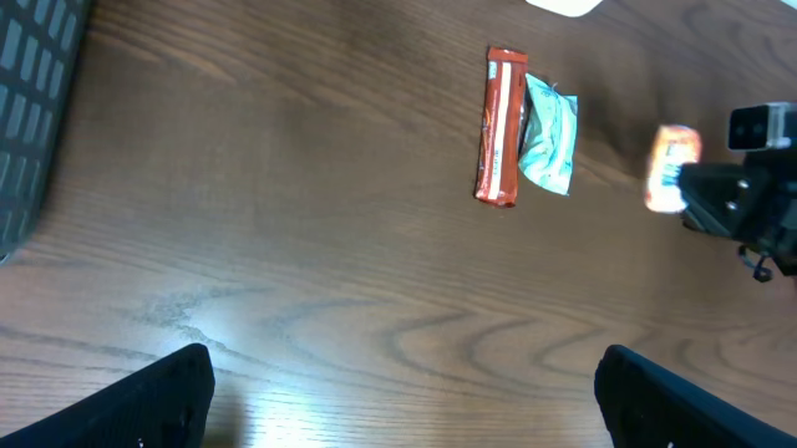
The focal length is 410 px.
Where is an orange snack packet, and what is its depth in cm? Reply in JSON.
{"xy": [507, 62], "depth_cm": 44.7}
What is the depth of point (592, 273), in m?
0.505
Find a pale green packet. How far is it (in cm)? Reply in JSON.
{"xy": [549, 137], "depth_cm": 44.7}
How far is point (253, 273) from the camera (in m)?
0.379
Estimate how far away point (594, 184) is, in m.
0.504
